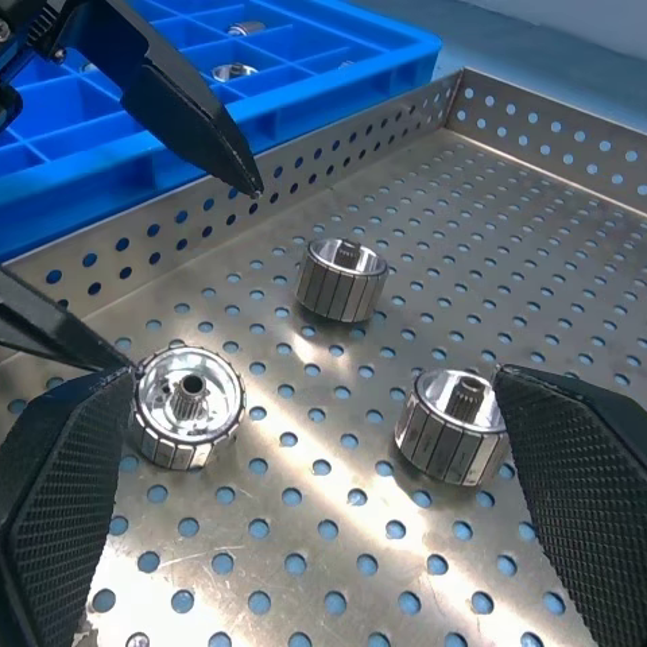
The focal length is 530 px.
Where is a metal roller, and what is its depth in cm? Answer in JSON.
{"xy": [343, 275], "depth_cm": 22.4}
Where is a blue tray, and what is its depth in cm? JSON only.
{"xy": [49, 178], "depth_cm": 20.0}
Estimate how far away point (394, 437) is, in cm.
20.3
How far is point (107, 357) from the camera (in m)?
0.156
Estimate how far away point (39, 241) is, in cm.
20.8
